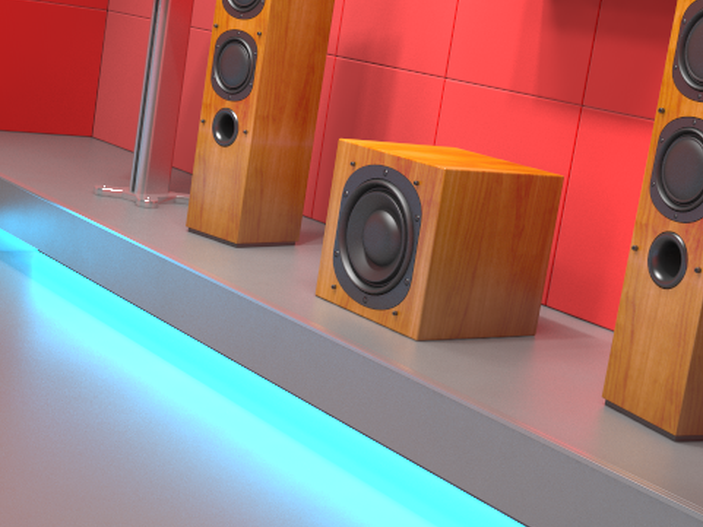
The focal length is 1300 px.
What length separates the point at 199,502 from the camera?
7.54 ft

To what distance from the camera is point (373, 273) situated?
277 cm

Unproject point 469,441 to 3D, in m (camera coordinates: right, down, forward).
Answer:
(0.21, 0.31, 2.27)

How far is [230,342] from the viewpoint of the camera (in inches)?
113

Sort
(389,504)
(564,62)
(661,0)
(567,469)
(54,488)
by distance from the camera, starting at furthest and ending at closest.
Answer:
(564,62), (661,0), (389,504), (54,488), (567,469)

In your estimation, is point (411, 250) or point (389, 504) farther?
point (411, 250)

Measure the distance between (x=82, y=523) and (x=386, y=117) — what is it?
184 centimetres

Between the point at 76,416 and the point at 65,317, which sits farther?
the point at 65,317

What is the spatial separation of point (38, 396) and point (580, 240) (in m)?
1.31

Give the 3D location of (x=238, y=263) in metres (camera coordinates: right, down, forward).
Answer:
(-0.27, 0.00, 3.14)

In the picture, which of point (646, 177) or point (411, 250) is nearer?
point (646, 177)

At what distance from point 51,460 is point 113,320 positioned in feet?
3.45

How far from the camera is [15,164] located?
4.13m

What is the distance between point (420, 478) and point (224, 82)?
1.24 meters

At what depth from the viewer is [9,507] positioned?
2155 millimetres

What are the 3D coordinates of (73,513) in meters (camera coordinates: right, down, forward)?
(-0.46, 0.42, 2.17)

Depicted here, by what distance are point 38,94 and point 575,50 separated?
250cm

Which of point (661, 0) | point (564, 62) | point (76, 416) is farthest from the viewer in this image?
point (564, 62)

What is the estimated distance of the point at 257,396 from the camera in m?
2.96

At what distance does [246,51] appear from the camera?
10.7 feet

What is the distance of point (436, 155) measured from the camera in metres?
2.80

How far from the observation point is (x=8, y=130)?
4.89 m

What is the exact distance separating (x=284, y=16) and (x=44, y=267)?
117 cm
